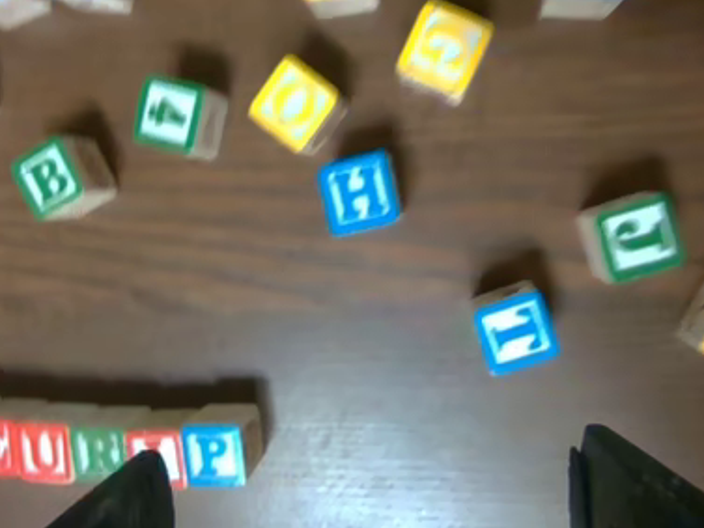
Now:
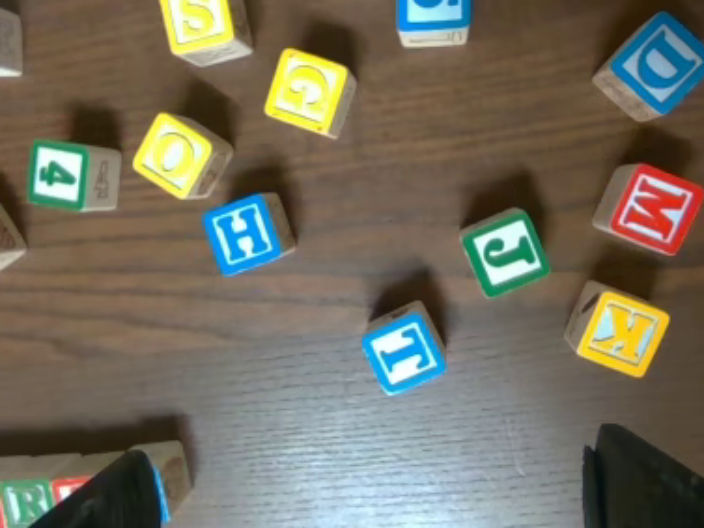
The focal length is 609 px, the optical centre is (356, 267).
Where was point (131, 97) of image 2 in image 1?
[246, 43]
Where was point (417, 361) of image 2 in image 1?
[529, 341]
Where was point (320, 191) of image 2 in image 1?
[434, 158]
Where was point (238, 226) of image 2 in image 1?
[355, 185]
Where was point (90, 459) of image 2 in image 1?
[161, 415]
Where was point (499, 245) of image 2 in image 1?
[632, 228]
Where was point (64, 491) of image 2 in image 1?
[137, 444]
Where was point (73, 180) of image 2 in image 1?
[184, 121]
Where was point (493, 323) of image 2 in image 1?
[603, 312]
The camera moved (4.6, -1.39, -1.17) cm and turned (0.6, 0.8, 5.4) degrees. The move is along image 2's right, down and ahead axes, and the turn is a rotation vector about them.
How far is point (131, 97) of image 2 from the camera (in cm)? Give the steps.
Same point in image 1: (246, 43)
Lens distortion: small
Without the rotation = (246, 43) rotated by (-0.6, -0.8, -5.4) degrees = (217, 61)
Shift in x = 217 - 131 = 86 px
Pixels from centre = 217 - 356 = -139 px
Depth = (focal length × move right - pixels from centre × move ahead) / shift = (609 × 4.6 - (-139) × (-1.17)) / 86 = (2801.4 - 162.63) / 86 = 2638.77 / 86 = 30.7 cm
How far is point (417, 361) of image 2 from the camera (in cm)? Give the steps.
Same point in image 1: (529, 341)
Lens distortion: small
Without the rotation = (529, 341) rotated by (-0.6, -0.8, -5.4) degrees = (527, 331)
Shift in x = 527 - 417 = 110 px
Pixels from centre = 527 - 356 = 171 px
Depth = (focal length × move right - pixels from centre × move ahead) / shift = (609 × 4.6 - 171 × (-1.17)) / 110 = (2801.4 - (-200.07)) / 110 = 3001.47 / 110 = 27.3 cm
